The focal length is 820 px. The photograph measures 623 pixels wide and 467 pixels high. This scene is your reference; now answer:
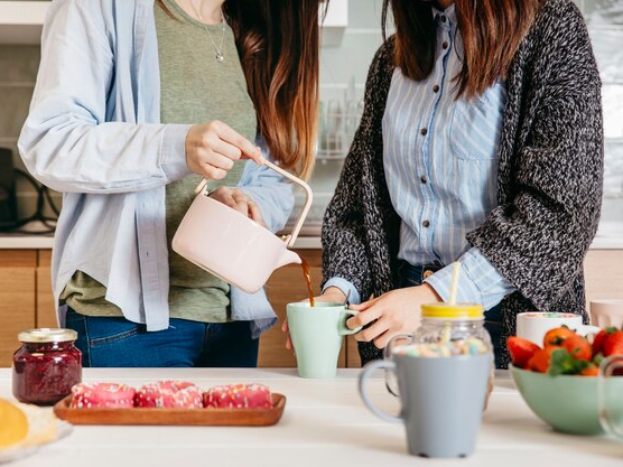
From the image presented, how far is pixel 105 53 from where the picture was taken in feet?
4.38

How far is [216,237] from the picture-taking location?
113 cm

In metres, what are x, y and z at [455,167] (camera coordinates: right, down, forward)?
(0.23, -0.11, 1.32)

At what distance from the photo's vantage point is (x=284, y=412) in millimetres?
886

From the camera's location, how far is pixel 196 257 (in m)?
1.16

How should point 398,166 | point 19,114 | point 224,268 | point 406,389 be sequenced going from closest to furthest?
1. point 406,389
2. point 224,268
3. point 398,166
4. point 19,114

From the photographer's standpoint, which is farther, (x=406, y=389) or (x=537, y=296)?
(x=537, y=296)

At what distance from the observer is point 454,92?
1.34 meters

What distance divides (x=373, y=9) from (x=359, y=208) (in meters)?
1.67

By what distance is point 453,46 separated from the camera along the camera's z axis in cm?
137

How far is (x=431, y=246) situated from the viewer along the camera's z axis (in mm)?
1337

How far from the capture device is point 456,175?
4.32 ft

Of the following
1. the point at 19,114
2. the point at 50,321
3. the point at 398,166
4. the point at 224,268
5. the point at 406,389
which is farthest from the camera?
the point at 19,114

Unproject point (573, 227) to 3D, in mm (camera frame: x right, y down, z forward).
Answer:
(383, -8, 1197)

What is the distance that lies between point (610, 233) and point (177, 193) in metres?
1.99

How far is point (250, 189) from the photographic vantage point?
1539 mm

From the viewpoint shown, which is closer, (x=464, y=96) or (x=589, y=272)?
(x=464, y=96)

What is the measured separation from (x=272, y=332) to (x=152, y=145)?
1235 millimetres

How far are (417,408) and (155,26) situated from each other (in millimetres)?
931

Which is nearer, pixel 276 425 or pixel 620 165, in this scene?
pixel 276 425

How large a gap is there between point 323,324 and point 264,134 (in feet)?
1.93

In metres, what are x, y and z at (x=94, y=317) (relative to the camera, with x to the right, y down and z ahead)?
(-0.36, 0.14, 1.34)

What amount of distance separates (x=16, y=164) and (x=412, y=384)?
8.07 feet
